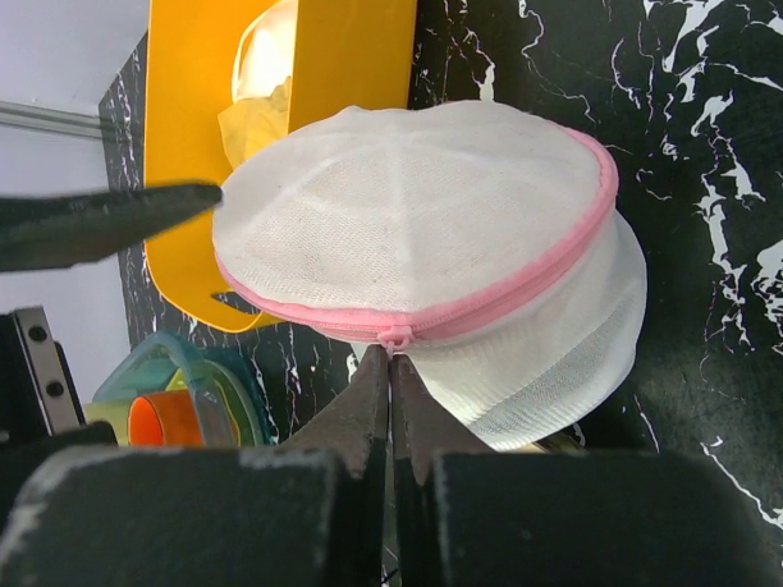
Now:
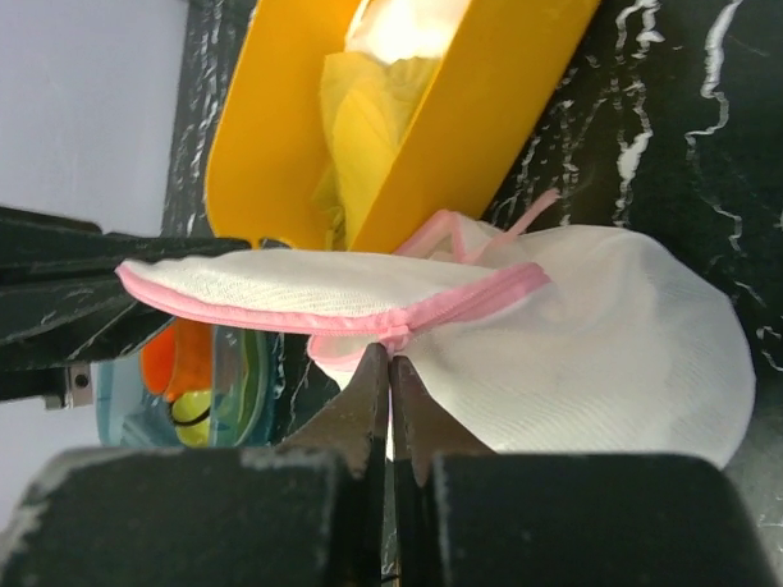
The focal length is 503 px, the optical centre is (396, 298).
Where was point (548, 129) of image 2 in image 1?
[418, 99]
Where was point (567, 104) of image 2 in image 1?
[425, 72]
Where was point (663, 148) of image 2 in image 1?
[508, 71]
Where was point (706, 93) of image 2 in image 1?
[523, 14]
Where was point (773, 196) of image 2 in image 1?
[601, 66]
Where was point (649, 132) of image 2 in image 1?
[492, 64]
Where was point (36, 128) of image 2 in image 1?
out of view
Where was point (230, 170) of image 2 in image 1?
[165, 238]
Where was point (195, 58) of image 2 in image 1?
[120, 179]
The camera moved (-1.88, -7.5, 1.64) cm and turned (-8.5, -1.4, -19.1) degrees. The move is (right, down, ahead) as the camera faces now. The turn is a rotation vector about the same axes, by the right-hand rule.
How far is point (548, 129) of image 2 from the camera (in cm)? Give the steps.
In image 1: (418, 99)
Lens distortion: small
Without the rotation = (418, 99) rotated by (8.5, 1.4, 19.1) degrees = (514, 30)
Parallax in y = 30 - 129 = -99 px
Pixels from centre = 30 - 298 = -268 px
Depth = (focal length * move down - pixels from centre * move ahead) / parallax = (503 * (-7.5) - (-268) * 1.64) / (-99) = (-3772.5 - (-439.52)) / (-99) = -3332.98 / (-99) = 33.7 cm
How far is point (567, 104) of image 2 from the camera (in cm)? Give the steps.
In image 1: (425, 72)
Lens distortion: small
Without the rotation = (425, 72) rotated by (8.5, 1.4, 19.1) degrees = (532, 2)
Parallax in y = 2 - 104 = -102 px
Pixels from centre = 2 - 298 = -296 px
Depth = (focal length * move down - pixels from centre * move ahead) / parallax = (503 * (-7.5) - (-296) * 1.64) / (-102) = (-3772.5 - (-485.44)) / (-102) = -3287.06 / (-102) = 32.2 cm
